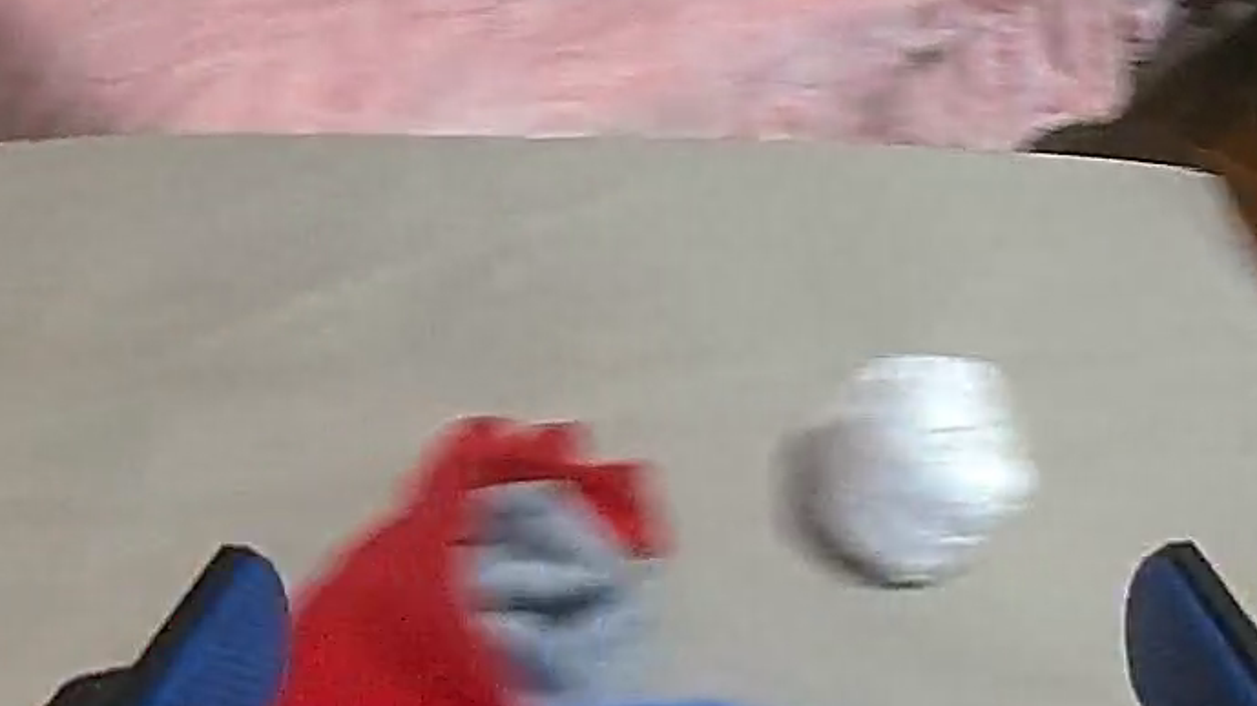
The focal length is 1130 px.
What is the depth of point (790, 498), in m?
0.301
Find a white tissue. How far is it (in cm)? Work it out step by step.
Location: (918, 471)
Endpoints: (835, 546), (1000, 376)
Span in pixels = √((1000 - 835)² + (546 - 376)²) = 237 px
Actual span ≈ 6.0 cm
Distance from the camera = focal length · actual span / span in pixels = 1130 · 6.0 / 237 = 28.6 cm
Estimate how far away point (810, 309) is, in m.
0.374
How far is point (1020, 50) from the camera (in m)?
0.981
